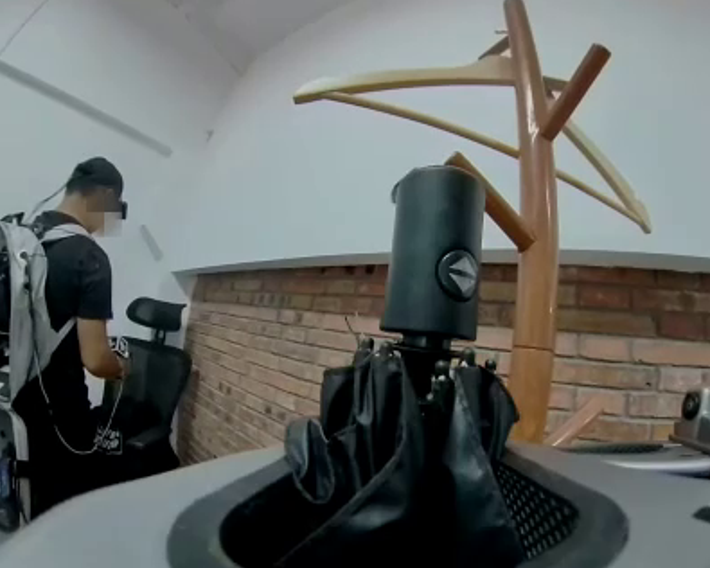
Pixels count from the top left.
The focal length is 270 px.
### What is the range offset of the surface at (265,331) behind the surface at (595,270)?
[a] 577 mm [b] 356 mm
[a] 577 mm

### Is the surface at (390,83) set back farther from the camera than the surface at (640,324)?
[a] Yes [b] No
[b] No

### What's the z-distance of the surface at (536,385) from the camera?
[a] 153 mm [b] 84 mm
[a] 153 mm

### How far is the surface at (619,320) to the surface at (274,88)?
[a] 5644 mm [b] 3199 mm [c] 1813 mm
[c] 1813 mm

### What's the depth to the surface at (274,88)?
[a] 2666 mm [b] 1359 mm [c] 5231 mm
[b] 1359 mm

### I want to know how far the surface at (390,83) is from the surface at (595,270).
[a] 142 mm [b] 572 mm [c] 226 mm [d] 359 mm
[b] 572 mm

